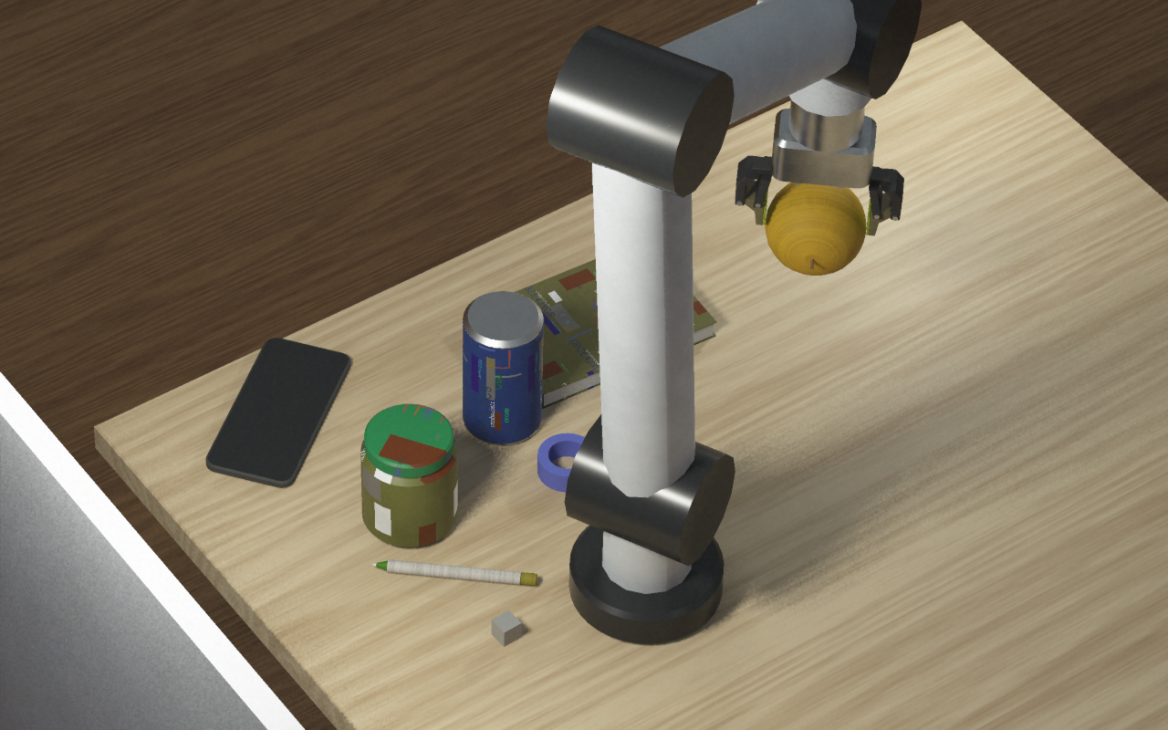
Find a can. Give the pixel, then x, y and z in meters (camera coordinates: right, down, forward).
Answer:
[502, 367], at (-0.067, 0.002, 3.727)

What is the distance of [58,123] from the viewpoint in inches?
201.22

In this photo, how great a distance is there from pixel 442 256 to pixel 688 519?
1461 mm

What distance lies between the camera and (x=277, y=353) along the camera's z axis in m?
3.857

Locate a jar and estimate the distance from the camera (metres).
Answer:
(409,475), 3.652 metres

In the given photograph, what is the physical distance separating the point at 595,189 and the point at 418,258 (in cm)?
166.2

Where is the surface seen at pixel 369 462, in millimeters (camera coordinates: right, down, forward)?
(-173, 78, 3670)

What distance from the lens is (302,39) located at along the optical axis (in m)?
5.219

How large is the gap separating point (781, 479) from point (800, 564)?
9.5cm

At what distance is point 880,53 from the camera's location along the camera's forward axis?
3532mm

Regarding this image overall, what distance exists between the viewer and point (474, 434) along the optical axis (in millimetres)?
3798

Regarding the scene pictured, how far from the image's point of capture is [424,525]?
12.113 ft

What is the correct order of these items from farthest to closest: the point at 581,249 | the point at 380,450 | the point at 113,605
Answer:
the point at 581,249 > the point at 380,450 > the point at 113,605

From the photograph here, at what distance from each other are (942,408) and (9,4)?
69.63 inches

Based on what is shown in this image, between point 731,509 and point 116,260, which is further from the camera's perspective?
point 116,260

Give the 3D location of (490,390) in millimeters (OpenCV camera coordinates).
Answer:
(-77, 21, 3749)

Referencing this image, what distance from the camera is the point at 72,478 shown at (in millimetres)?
3151

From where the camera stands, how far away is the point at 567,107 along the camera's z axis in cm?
324.0

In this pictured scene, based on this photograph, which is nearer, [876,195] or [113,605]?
[113,605]
